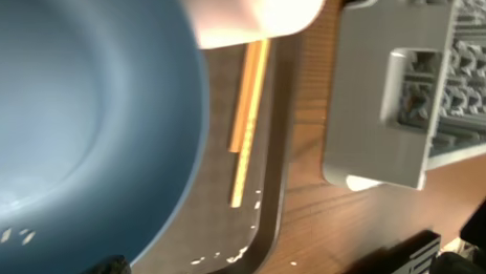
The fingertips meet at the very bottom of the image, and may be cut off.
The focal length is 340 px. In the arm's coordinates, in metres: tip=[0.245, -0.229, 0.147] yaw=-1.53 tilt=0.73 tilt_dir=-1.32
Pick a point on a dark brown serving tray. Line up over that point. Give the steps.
Dark brown serving tray: pixel (215, 232)
Going straight down, the gripper lands at: (115, 149)
Gap right in the picture ≈ 0.068 m
Gap up in the picture ≈ -0.086 m
Picture right, in the arm's axes = (cos(yaw), sin(yaw)) = (cos(-1.53), sin(-1.53)) = (0.041, -0.999)
Picture up, in the arm's axes = (-sin(yaw), cos(yaw)) = (0.999, 0.041)
Move = gap right × picture right + gap up × picture up = 0.068 × (0.041, -0.999) + (-0.086) × (0.999, 0.041) = (-0.083, -0.071) m
Target = tip + move = (0.245, -0.229) + (-0.083, -0.071) = (0.162, -0.300) m
Distance to move = √((-0.083)² + (-0.071)²) = 0.109 m
Lined up before moving (within 0.02 m)? 0.109 ≥ 0.02, so no
